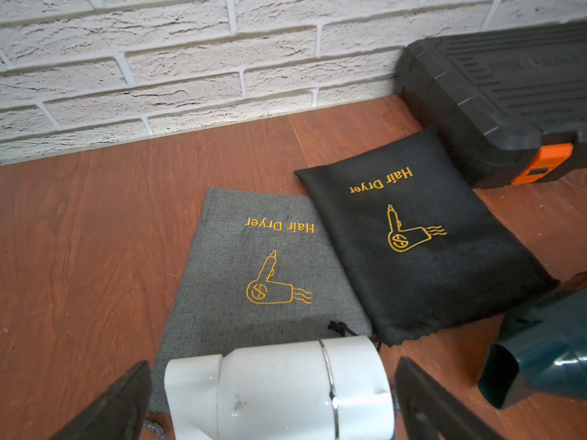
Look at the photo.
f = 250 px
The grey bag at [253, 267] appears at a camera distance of 11.3 in.
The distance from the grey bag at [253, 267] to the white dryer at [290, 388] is 5.5 in.
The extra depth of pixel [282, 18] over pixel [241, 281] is 4.4 in.
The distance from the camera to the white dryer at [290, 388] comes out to 6.5 in.
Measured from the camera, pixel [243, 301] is 10.4 in away.
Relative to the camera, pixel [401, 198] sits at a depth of 13.8 in.
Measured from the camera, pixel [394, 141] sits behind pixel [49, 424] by 8.7 in.
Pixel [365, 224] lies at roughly 12.8 in from the camera.
